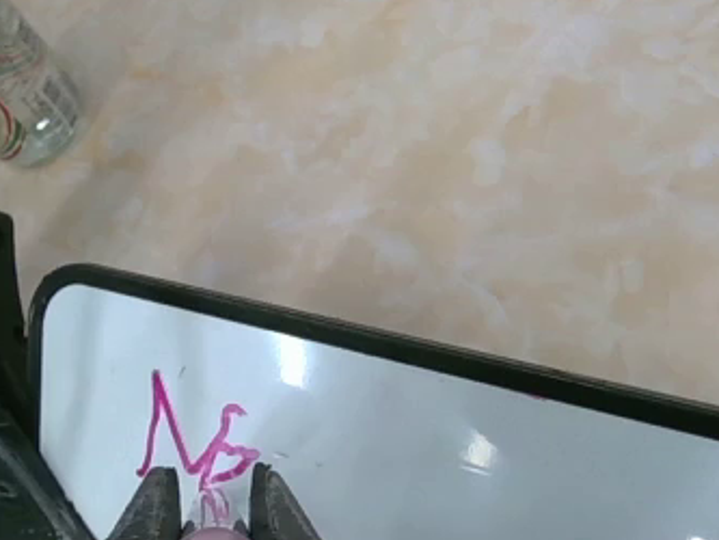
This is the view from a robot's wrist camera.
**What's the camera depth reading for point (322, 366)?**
about 0.197 m

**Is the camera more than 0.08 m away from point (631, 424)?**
yes

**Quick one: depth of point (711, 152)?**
about 0.355 m

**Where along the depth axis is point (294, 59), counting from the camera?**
about 0.449 m

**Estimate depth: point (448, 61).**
about 0.417 m

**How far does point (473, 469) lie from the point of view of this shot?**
about 0.183 m

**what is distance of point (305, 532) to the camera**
about 0.108 m

